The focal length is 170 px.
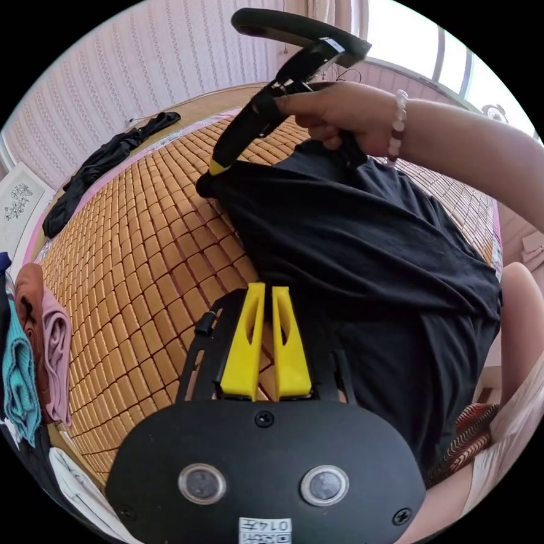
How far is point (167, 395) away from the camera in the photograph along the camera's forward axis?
0.141 m

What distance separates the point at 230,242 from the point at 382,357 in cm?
23.1

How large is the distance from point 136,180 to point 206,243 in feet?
1.112

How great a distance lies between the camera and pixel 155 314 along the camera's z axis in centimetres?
18.4

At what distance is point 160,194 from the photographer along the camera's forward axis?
0.283 m

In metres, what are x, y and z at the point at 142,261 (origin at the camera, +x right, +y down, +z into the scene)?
(-0.195, -0.019, 0.217)

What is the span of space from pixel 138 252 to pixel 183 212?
9.7 centimetres

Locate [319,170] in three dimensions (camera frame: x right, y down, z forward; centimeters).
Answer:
(9.0, -19.3, 29.1)

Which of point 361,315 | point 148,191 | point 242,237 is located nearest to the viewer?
point 361,315

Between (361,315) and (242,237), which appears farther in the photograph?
(242,237)

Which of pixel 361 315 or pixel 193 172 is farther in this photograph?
pixel 193 172

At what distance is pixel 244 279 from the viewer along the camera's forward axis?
0.667 feet

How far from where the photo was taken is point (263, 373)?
0.153m

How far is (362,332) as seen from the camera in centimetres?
16.1

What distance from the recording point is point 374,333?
159 mm

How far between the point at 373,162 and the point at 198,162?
0.372m

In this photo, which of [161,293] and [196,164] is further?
[196,164]

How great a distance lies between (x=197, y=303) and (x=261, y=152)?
33.5cm

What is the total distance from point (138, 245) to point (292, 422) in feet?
1.011

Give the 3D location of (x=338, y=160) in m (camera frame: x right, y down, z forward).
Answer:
(0.131, -0.225, 0.291)

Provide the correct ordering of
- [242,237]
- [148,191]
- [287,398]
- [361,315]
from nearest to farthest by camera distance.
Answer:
[287,398], [361,315], [242,237], [148,191]

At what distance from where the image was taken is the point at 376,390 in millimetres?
136

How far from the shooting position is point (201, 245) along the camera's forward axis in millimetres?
225
